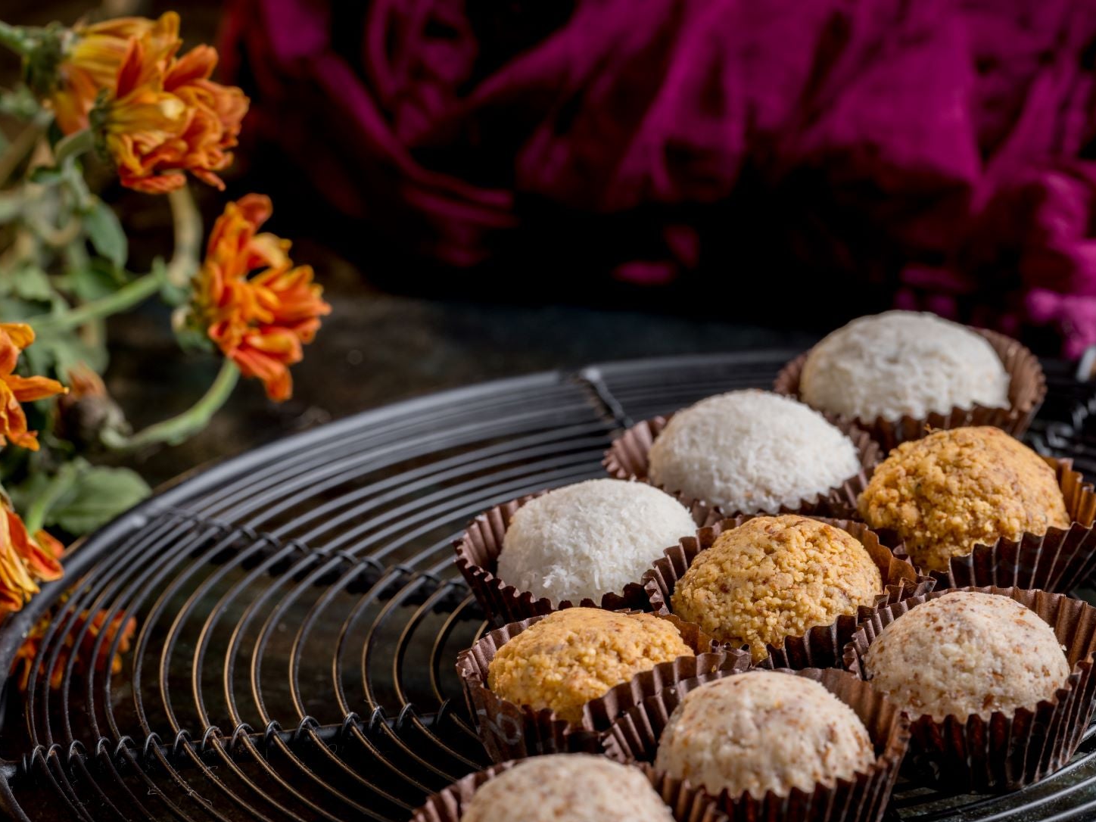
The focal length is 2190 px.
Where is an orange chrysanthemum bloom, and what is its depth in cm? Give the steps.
Position in the image: (256, 297)
Opposite edges: (231, 203), (281, 399)
Span in pixels = sqrt((281 - 231)^2 + (399 - 203)^2) = 202 px
Physical span: about 3.8 cm
Distance from the camera = focal length * physical span / span in pixels = 2190 * 3.8 / 202 = 41.2 cm
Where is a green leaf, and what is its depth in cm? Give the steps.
Position in the image: (94, 499)
Opposite edges: (44, 521), (142, 477)
Span in pixels = sqrt((142 - 44)^2 + (521 - 477)^2) = 107 px
Physical span: about 2.1 cm
Distance from the camera = focal length * physical span / span in pixels = 2190 * 2.1 / 107 = 43.0 cm
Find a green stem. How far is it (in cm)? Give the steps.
Position in the image: (182, 420)
Opposite edges: (109, 447), (238, 382)
Span in pixels = sqrt((238 - 109)^2 + (447 - 382)^2) = 144 px
Physical span: about 2.9 cm
Distance from the camera = focal length * physical span / span in pixels = 2190 * 2.9 / 144 = 44.1 cm
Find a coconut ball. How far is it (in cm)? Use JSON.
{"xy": [563, 820], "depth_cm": 30.2}
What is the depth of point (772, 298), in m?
0.590
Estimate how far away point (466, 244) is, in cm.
58.5
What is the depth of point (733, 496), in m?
0.388
